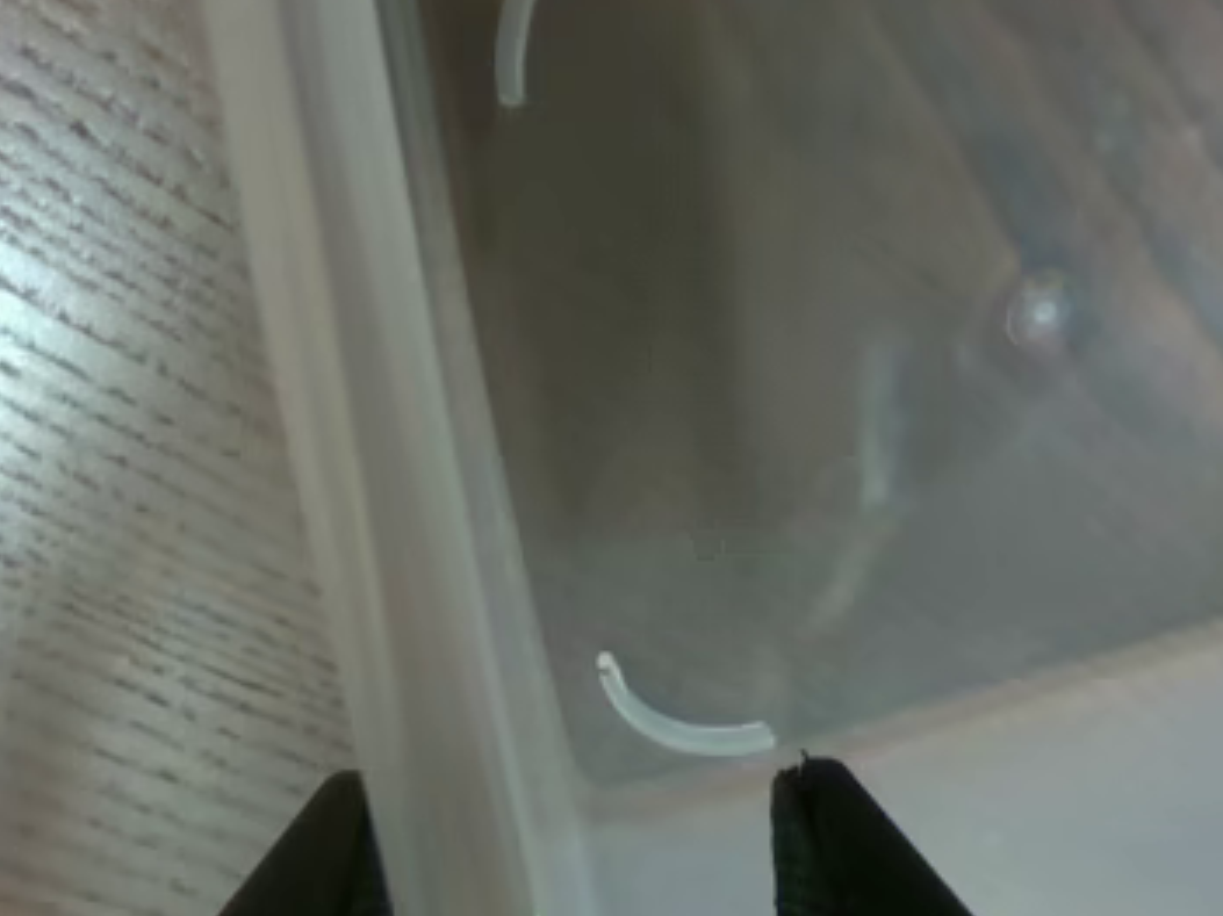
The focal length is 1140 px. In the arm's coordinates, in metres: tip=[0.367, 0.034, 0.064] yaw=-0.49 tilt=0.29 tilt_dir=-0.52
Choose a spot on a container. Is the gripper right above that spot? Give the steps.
Container: pixel (991, 210)
Spot straight below the gripper: (477, 421)
Error right in the image ≈ 0.077 m
Error up in the image ≈ 0.026 m
Image right, in the arm's axes = (cos(yaw), sin(yaw)) = (cos(-0.49), sin(-0.49)) = (0.882, -0.471)
Image up, in the arm's axes = (-sin(yaw), cos(yaw)) = (0.471, 0.882)
Move = error right · image right + error up · image up = 0.077 · (0.882, -0.471) + 0.026 · (0.471, 0.882) = (0.080, -0.013) m
Goal = tip + move = (0.367, 0.034) + (0.080, -0.013) = (0.447, 0.021) m
Distance to move = √(0.080² + (-0.013)²) = 0.081 m
Lined up (within 0.02 m)? 0.081 ≥ 0.02, so no
